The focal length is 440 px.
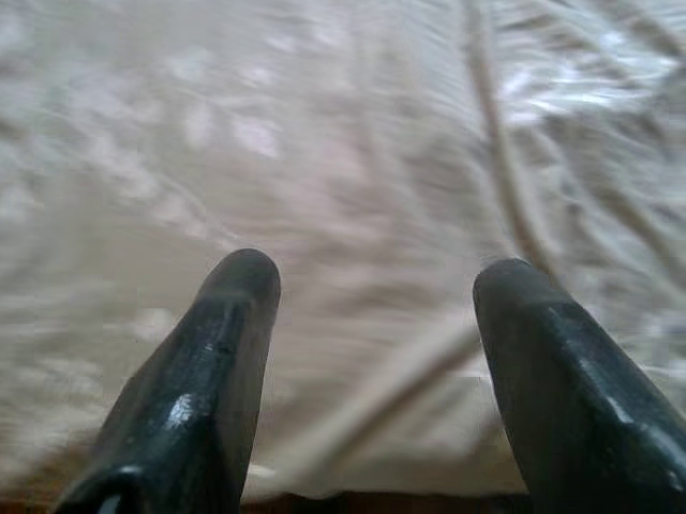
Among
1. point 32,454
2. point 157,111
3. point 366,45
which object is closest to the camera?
point 32,454

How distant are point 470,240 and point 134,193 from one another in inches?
9.23

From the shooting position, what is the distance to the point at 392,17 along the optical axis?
0.359m

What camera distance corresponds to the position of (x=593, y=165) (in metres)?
0.325

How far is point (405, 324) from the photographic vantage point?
11.17 inches

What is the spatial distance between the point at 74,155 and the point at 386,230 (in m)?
0.224

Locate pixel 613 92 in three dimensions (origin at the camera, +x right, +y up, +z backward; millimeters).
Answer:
(217, 133, -342)

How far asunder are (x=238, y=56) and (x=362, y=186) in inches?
5.76

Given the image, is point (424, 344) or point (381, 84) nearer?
point (424, 344)

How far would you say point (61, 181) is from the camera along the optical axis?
0.293 meters

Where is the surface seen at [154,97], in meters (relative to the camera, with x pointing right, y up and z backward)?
(-0.140, 0.119, -0.317)

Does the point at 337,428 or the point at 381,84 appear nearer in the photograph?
the point at 337,428

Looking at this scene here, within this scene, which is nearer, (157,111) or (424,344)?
(424,344)

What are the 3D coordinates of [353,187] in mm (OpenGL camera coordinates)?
(6, 50, -307)

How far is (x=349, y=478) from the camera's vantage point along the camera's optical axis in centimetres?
27.6

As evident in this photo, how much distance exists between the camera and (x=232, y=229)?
0.958 feet

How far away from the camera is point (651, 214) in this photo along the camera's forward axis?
32.3 centimetres

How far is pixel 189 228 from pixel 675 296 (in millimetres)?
345

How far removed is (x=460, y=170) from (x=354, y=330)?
14.1 centimetres

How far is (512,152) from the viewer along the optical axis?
12.63 inches

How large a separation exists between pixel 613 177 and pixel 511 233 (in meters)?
0.099

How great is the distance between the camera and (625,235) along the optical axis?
315 mm

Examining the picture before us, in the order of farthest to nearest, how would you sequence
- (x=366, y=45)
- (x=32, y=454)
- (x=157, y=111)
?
(x=366, y=45) > (x=157, y=111) > (x=32, y=454)
